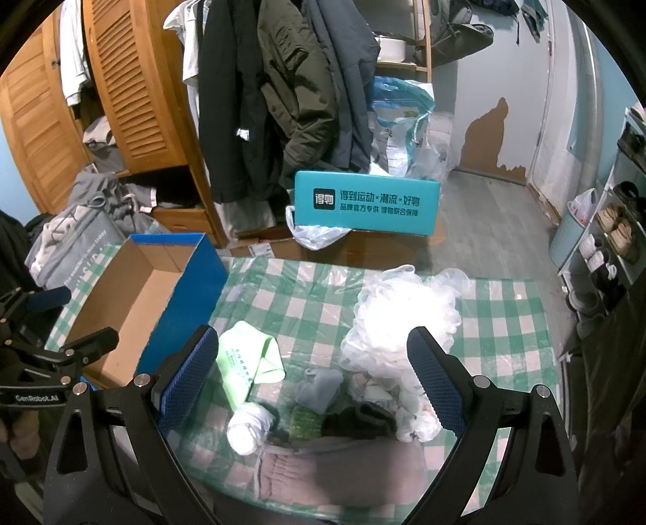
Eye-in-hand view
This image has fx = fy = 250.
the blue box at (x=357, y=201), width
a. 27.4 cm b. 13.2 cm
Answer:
b
